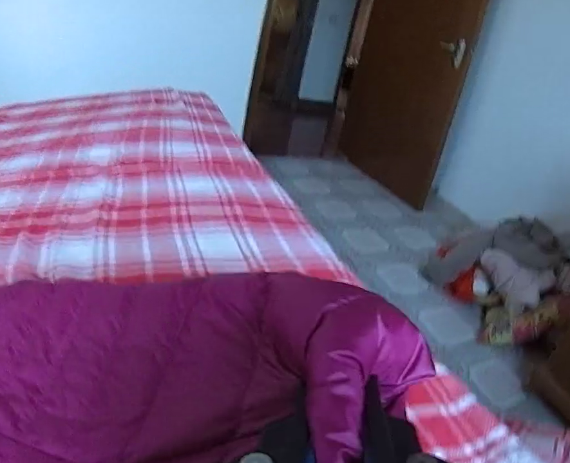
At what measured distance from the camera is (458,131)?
1907 millimetres

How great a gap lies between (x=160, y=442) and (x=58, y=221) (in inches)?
14.87

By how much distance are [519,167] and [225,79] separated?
1597 mm

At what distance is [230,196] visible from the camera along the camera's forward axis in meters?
0.57

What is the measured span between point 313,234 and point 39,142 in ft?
2.10

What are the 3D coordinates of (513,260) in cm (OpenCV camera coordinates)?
(81.8, 8.4, 125.0)

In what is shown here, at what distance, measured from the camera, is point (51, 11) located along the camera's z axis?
1495 mm

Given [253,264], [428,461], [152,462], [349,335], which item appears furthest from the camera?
[253,264]

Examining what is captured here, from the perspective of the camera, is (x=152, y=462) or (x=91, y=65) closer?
(x=152, y=462)

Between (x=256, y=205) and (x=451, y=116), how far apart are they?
1662 mm

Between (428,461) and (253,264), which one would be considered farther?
(253,264)

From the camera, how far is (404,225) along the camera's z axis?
6.257ft

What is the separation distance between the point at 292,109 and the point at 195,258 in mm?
3667

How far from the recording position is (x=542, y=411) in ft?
2.98

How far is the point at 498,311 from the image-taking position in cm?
118.4

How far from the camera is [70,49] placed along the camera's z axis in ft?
5.40

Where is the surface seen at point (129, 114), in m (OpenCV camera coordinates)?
(-0.391, -0.298, 0.906)

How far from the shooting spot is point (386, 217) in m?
1.97

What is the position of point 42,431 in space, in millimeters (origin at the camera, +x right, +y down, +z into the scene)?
(-155, 114, 187)

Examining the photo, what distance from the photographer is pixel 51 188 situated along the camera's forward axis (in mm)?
541

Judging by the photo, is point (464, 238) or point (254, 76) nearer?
point (464, 238)

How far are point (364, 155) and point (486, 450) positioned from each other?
7.959 ft

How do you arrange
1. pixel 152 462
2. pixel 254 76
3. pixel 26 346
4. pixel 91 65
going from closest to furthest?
1. pixel 152 462
2. pixel 26 346
3. pixel 91 65
4. pixel 254 76
